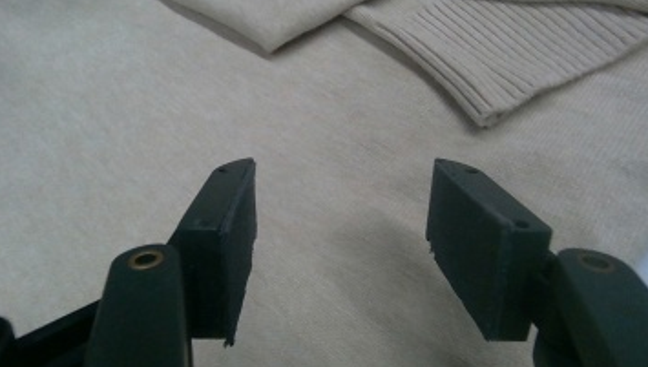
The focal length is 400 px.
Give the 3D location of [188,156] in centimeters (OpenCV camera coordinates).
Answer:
(-5.8, -1.2, 16.7)

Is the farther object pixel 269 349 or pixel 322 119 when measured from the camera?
pixel 322 119

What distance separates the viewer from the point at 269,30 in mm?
186

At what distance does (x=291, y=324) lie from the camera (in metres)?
0.134

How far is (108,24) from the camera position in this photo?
0.690 ft

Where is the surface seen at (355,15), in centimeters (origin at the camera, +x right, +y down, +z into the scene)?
(1.5, -8.1, 18.8)

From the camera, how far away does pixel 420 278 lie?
0.134 meters

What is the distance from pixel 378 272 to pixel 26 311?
5.04 inches

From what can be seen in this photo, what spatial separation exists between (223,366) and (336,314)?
41mm

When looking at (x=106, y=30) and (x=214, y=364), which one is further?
(x=106, y=30)

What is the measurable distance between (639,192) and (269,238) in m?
0.126

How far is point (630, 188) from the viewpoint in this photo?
0.135 metres

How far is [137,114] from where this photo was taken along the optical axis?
18.0 cm

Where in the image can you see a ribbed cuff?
[508,53]

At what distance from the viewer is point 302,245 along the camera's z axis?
0.146 meters

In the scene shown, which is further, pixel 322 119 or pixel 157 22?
pixel 157 22

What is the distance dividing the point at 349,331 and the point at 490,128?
0.306 ft

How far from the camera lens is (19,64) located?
202 mm
